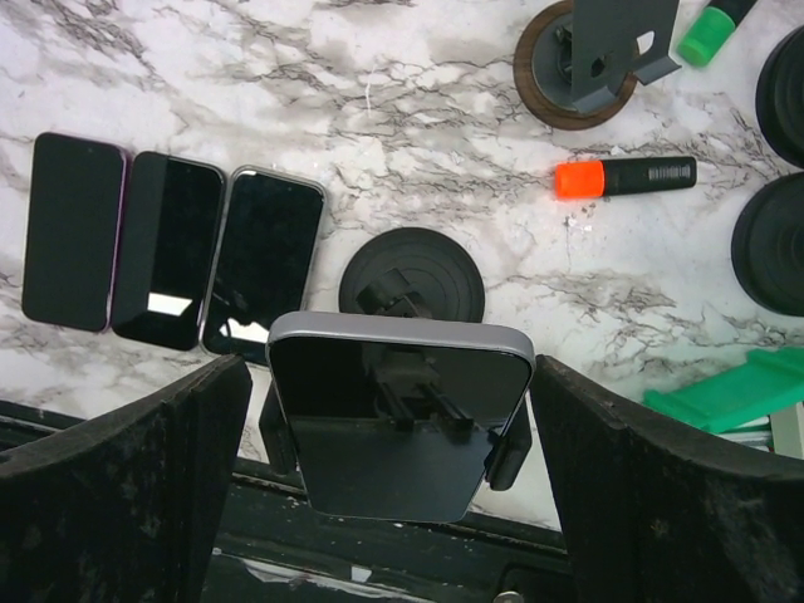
Q: If the gripper were directly over the phone near (x=77, y=175) but should be over the brown disc near (x=562, y=118), which way should it shift to correct the error, left or right?
Options: right | left
A: right
Q: Which object has less sideways clearance from the picture's left border, the brown disc near (x=562, y=118) or the phone near (x=77, y=175)?
Options: the brown disc | the phone
A: the phone
